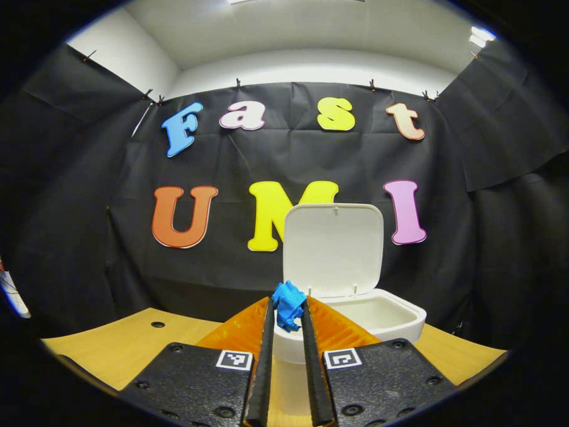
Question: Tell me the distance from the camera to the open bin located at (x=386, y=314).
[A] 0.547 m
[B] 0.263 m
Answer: B

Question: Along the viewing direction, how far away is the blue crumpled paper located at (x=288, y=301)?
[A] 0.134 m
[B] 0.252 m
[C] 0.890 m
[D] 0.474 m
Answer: A

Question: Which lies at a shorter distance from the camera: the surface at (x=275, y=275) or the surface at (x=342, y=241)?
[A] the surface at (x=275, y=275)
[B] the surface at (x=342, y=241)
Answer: B

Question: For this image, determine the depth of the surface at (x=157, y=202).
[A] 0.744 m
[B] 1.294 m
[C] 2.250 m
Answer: A

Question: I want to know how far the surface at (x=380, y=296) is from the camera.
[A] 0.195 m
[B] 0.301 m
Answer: B

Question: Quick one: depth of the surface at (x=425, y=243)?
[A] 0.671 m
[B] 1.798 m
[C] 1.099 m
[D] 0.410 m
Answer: A

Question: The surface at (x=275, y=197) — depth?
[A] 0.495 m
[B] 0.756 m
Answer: B

